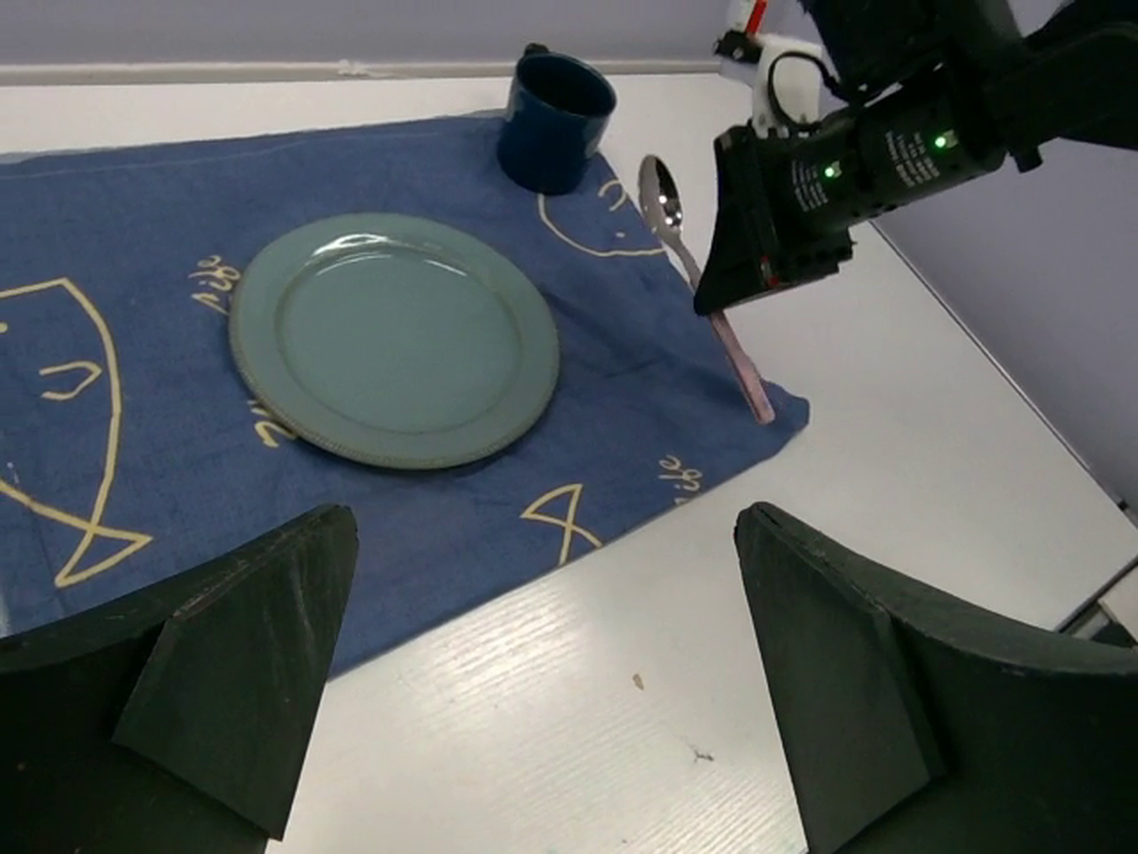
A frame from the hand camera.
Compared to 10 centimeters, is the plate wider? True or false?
true
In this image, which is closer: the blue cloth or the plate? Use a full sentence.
In this photo, of the blue cloth and the plate, the one closer to the camera is the blue cloth.
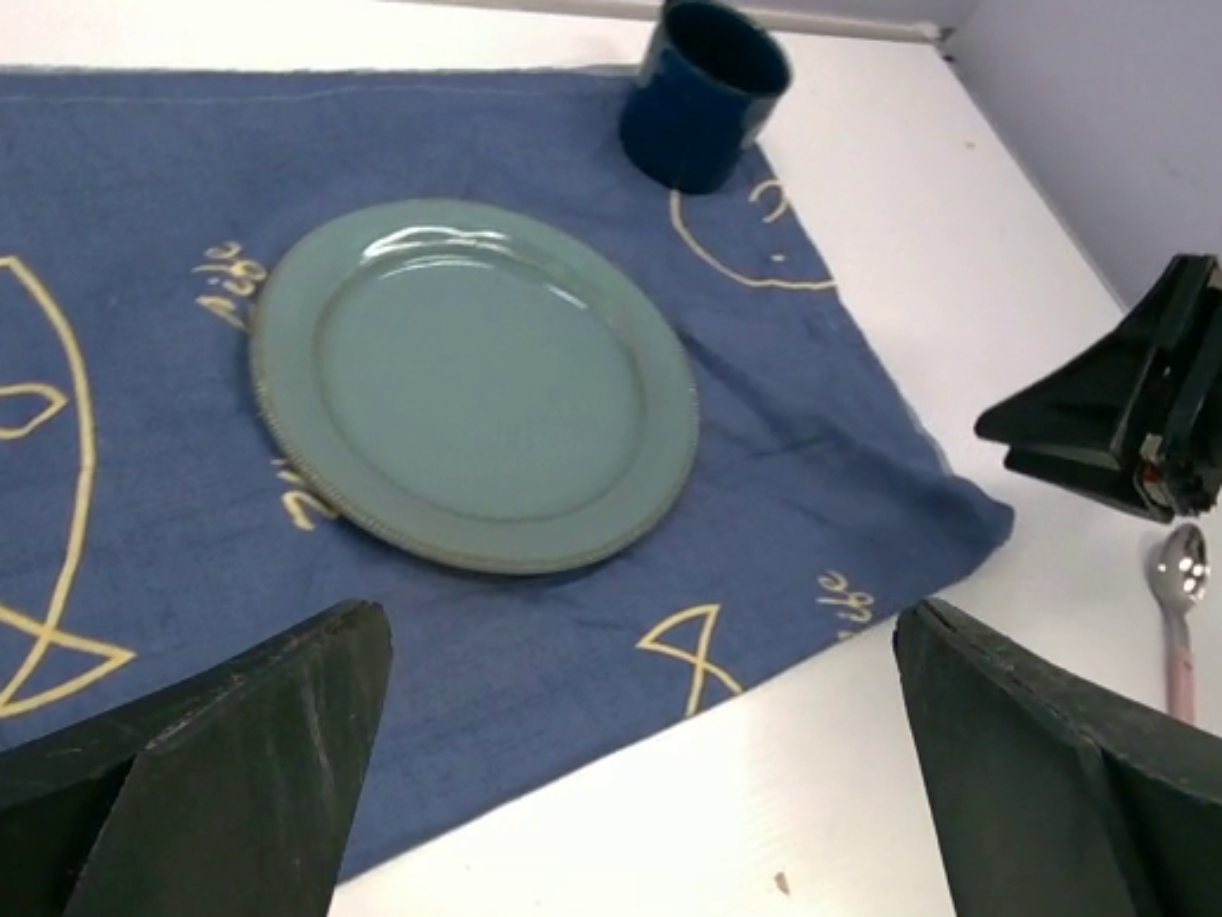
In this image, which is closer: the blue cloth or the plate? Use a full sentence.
In this photo, of the blue cloth and the plate, the one closer to the camera is the blue cloth.
